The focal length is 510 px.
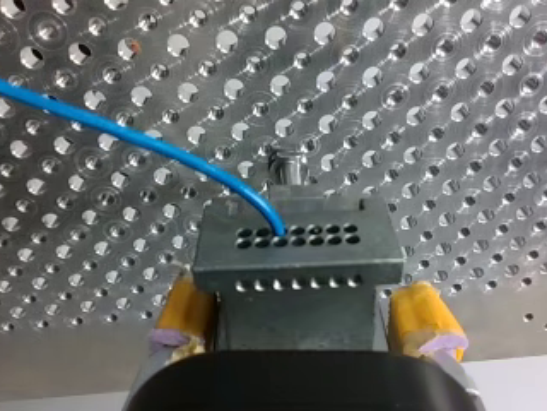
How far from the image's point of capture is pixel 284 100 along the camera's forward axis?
227mm

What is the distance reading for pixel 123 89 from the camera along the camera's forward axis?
0.23m

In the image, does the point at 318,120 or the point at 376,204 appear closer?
the point at 376,204

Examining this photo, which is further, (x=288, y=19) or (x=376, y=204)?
(x=288, y=19)

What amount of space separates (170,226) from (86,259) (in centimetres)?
5.0

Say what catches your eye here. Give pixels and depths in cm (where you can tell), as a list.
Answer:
- blue cable (105, 124)
- grey connector (298, 245): 11.6 cm

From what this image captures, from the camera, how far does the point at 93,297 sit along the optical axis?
11.47 inches

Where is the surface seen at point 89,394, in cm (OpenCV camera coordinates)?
(-11.9, 12.3, 33.9)

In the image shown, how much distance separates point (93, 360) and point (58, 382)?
0.107 ft

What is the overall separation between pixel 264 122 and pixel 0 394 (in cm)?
25.7

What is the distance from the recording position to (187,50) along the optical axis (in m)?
0.21

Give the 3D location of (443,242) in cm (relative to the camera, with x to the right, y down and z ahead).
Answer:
(9.1, 2.0, 27.2)

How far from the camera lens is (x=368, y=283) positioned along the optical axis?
4.45 inches

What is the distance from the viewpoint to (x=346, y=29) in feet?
0.69

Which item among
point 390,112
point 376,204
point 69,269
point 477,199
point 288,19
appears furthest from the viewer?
point 69,269

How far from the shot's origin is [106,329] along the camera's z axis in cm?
30.6

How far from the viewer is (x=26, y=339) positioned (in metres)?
0.31

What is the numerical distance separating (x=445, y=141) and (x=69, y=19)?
0.553 feet
